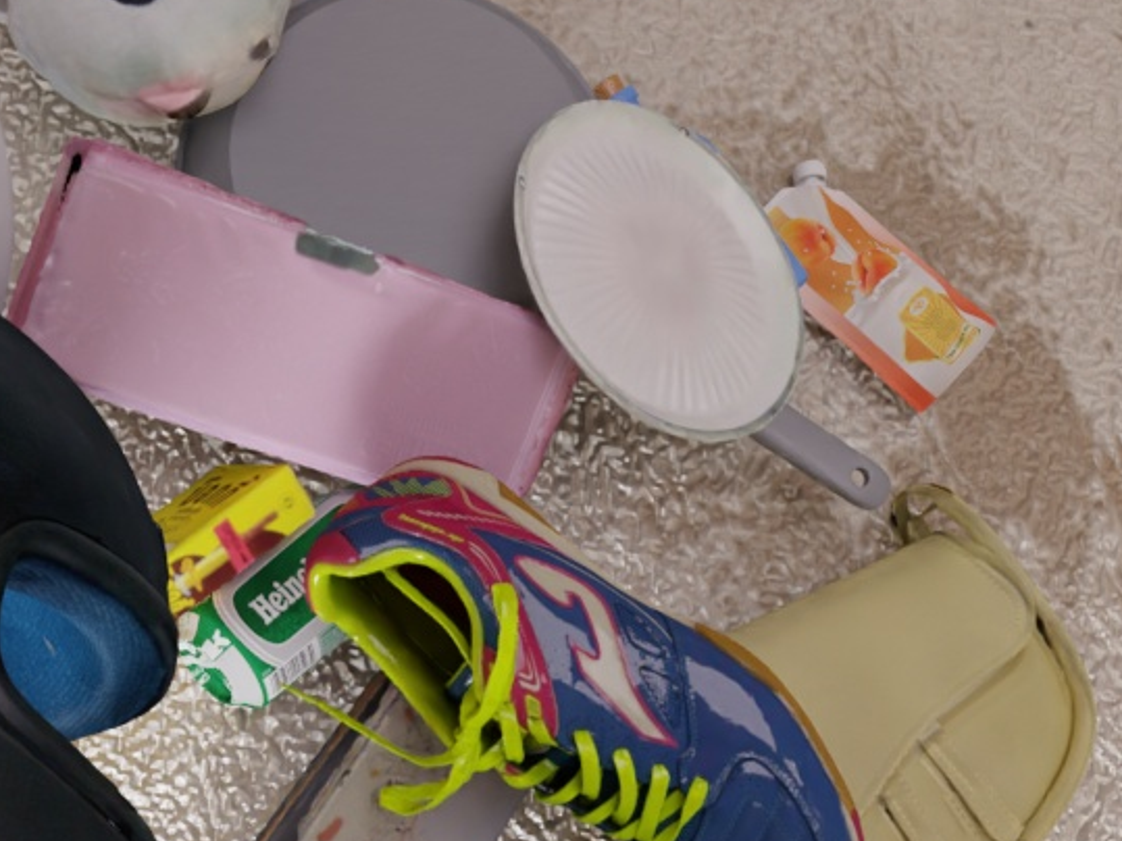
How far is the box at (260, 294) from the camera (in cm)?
74.7
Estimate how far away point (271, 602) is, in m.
0.755
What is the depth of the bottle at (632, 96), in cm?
88.4
